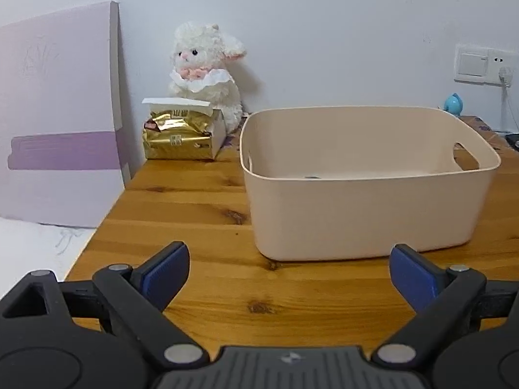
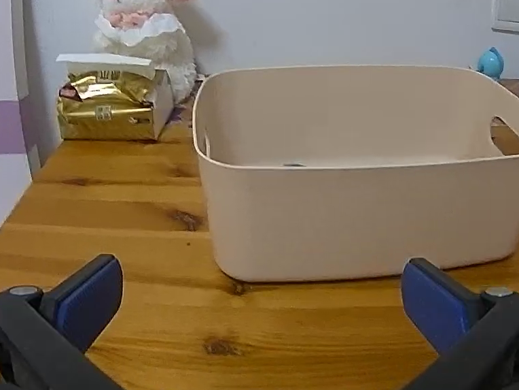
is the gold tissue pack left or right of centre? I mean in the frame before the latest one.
Left.
